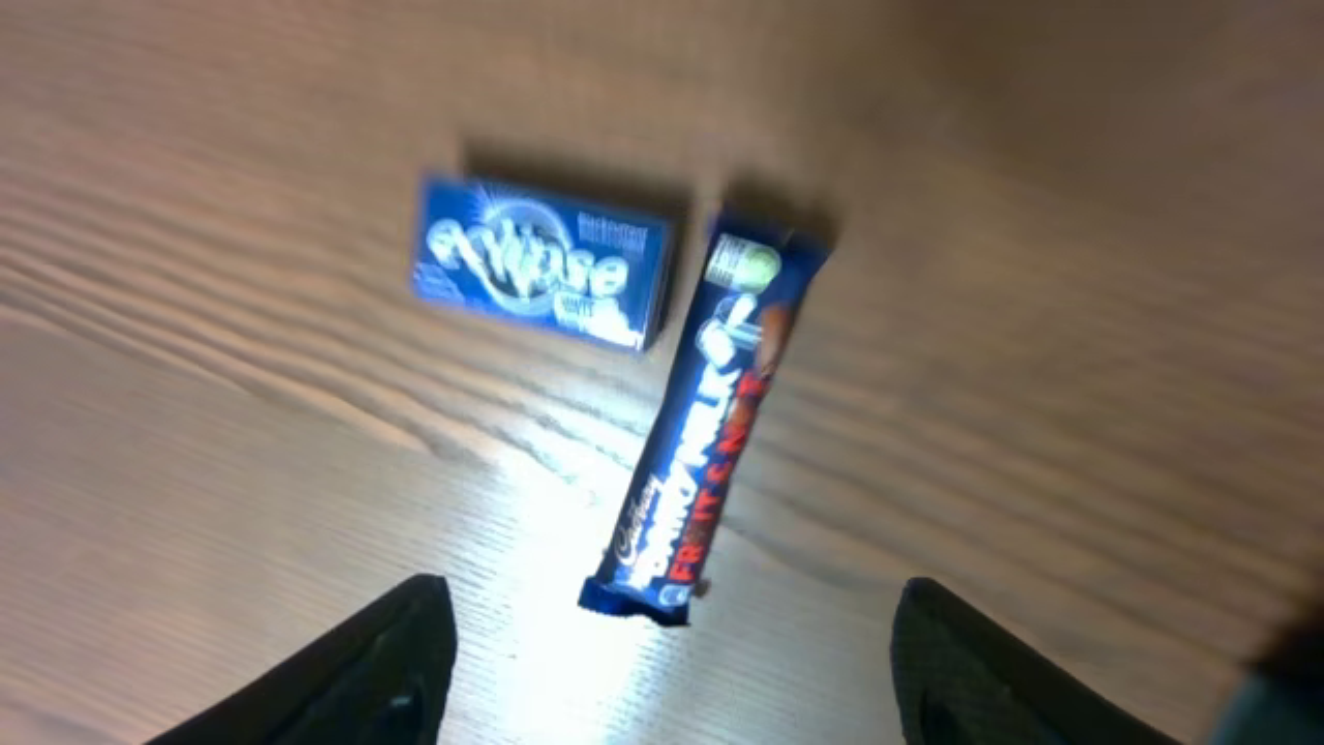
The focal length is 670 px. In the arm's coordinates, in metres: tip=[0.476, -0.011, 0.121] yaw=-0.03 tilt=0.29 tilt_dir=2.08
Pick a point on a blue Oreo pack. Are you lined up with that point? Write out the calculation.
Blue Oreo pack: at (553, 261)
Going straight down, the gripper lands at: (720, 412)
Error right in the image: about -0.049 m
Error up in the image: about 0.044 m
Image right, in the arm's axes = (cos(yaw), sin(yaw)) = (cos(-0.03), sin(-0.03)) = (1.000, -0.030)
Image up, in the arm's axes = (-sin(yaw), cos(yaw)) = (0.030, 1.000)
Move = error right * image right + error up * image up = -0.049 * (1.000, -0.030) + 0.044 * (0.030, 1.000) = (-0.048, 0.045) m
New position = tip + move = (0.476, -0.011) + (-0.048, 0.045) = (0.428, 0.034) m
Length of the move = sqrt((-0.048)^2 + 0.045^2) = 0.066 m
Lined up (within 0.02 m)? 0.066 >= 0.02, so no
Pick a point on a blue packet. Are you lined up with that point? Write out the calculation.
Blue packet: at (766, 259)
Going straight down, the gripper lands at: (720, 412)
Error right in the image: about 0.012 m
Error up in the image: about 0.045 m
Image right, in the arm's axes = (cos(yaw), sin(yaw)) = (cos(-0.03), sin(-0.03)) = (1.000, -0.030)
Image up, in the arm's axes = (-sin(yaw), cos(yaw)) = (0.030, 1.000)
Move = error right * image right + error up * image up = 0.012 * (1.000, -0.030) + 0.045 * (0.030, 1.000) = (0.013, 0.045) m
New position = tip + move = (0.476, -0.011) + (0.013, 0.045) = (0.489, 0.034) m
Length of the move = sqrt(0.013^2 + 0.045^2) = 0.047 m
Lined up (within 0.02 m)? 0.047 >= 0.02, so no
